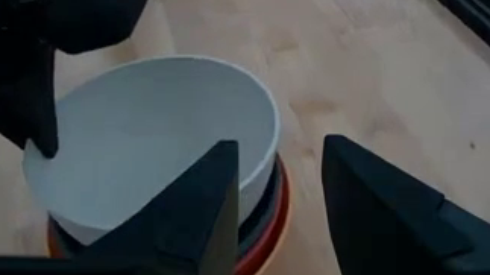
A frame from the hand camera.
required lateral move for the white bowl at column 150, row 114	left
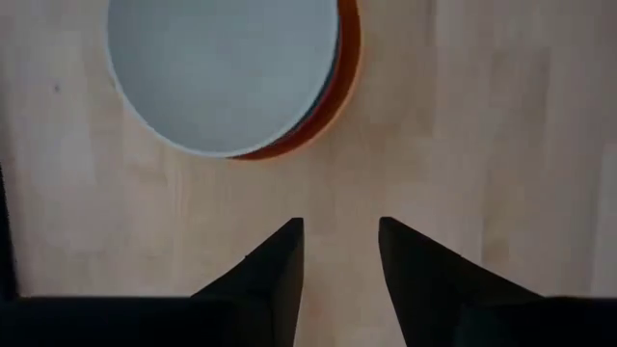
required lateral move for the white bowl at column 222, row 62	left
